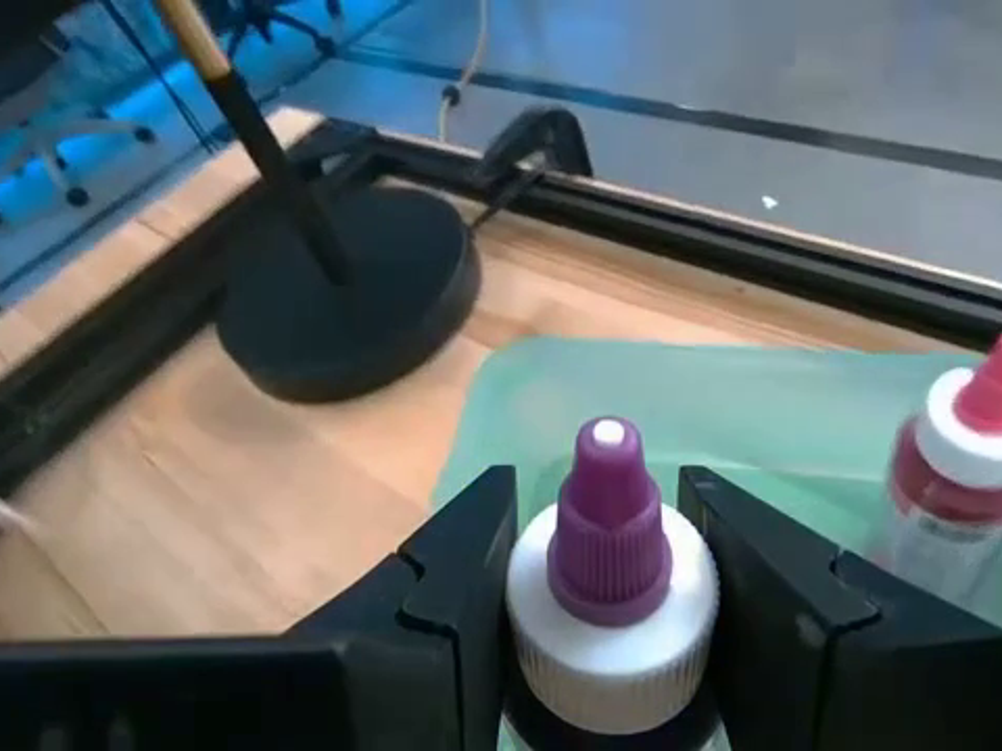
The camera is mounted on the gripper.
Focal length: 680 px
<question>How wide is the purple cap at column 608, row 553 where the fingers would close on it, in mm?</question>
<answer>approx. 12 mm</answer>
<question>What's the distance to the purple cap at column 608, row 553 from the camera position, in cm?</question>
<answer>approx. 7.6 cm</answer>
